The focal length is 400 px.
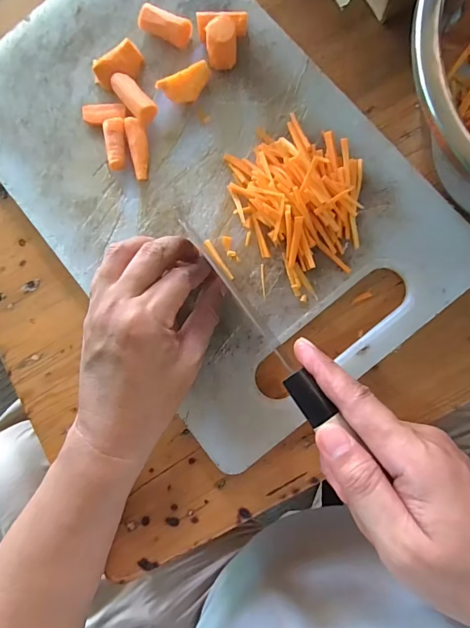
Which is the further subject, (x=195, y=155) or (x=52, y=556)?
(x=195, y=155)

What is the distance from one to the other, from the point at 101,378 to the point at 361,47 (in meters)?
0.323

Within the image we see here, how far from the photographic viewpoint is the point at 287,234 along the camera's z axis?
11.48 inches

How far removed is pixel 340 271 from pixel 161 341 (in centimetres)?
14.2

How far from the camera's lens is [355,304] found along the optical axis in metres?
0.301

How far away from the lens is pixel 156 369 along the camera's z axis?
0.242 m

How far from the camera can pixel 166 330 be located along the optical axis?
0.801 feet

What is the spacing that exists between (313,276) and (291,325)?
0.040 meters

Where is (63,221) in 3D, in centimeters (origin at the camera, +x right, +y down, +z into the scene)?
(-13.6, -7.3, 31.9)

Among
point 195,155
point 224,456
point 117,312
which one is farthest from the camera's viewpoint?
point 195,155

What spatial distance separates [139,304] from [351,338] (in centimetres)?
15.8

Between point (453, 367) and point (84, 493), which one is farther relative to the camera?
point (453, 367)

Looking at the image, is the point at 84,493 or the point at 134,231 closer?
the point at 84,493

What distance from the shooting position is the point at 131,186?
0.320 metres

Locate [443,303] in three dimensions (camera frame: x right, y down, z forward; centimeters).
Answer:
(14.8, -0.7, 28.4)

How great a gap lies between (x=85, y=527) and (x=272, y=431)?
13.9cm

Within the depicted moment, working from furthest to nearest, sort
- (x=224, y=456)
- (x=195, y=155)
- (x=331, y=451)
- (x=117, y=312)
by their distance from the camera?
(x=195, y=155)
(x=224, y=456)
(x=117, y=312)
(x=331, y=451)

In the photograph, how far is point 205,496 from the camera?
0.297 meters

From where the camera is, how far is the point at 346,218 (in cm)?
29.5

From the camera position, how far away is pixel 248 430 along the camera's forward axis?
288 millimetres

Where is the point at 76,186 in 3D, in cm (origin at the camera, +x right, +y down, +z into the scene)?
(-12.8, -10.3, 32.4)

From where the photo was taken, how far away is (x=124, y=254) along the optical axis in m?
0.264

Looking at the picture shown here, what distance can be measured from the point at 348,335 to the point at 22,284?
266 mm
